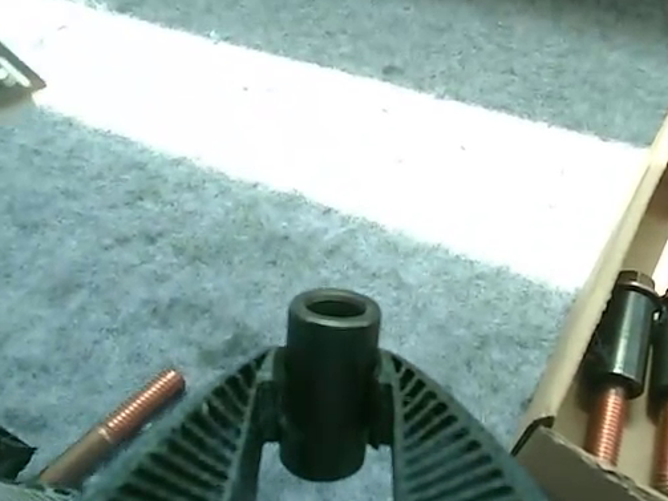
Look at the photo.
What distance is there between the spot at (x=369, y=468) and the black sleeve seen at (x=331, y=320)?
90 mm.
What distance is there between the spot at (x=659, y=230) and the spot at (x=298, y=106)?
171 mm.
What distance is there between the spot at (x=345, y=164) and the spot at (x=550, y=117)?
103 mm.
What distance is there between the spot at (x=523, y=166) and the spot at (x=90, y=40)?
236 mm.
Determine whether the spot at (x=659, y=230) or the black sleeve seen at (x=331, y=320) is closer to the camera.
The black sleeve seen at (x=331, y=320).
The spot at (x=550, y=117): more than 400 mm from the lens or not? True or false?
False.
